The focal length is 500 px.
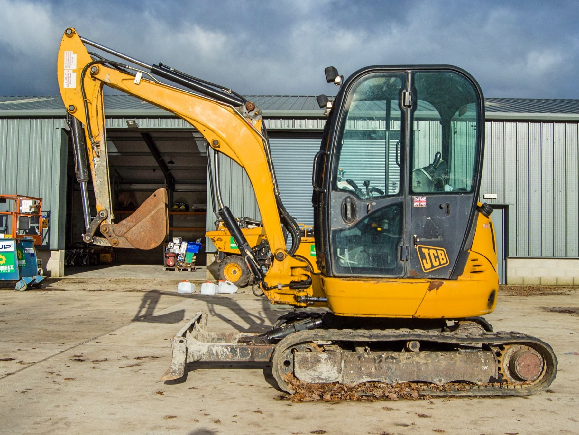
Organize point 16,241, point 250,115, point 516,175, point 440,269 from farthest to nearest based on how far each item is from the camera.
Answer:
1. point 516,175
2. point 16,241
3. point 250,115
4. point 440,269

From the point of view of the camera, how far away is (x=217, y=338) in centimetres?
566

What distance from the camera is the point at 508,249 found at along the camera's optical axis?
1542 centimetres

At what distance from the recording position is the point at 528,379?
4.57 meters

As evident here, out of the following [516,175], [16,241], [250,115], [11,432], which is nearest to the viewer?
[11,432]

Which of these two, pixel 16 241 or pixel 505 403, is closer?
pixel 505 403

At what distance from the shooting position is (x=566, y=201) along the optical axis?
15312 mm

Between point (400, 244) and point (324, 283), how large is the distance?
0.79m

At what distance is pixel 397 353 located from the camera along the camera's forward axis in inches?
179

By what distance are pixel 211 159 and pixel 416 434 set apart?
338cm

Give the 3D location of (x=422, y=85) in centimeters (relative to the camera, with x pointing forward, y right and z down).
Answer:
(454, 121, -120)

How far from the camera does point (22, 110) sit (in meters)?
16.3

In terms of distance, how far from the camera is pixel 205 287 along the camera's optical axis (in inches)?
496

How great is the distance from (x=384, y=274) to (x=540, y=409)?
5.76 feet

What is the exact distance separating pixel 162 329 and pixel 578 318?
7.53 meters

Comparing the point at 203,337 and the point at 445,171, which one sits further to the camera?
the point at 203,337

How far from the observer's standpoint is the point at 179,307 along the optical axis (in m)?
10.2

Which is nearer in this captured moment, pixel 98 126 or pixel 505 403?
pixel 505 403

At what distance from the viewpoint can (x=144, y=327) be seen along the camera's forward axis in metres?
8.03

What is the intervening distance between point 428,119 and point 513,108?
1462cm

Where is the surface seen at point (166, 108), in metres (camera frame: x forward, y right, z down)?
(5.40, -1.32, -1.17)

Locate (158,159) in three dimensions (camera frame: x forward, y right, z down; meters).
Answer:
(22.51, -5.87, -2.61)

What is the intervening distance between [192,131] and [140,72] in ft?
40.5
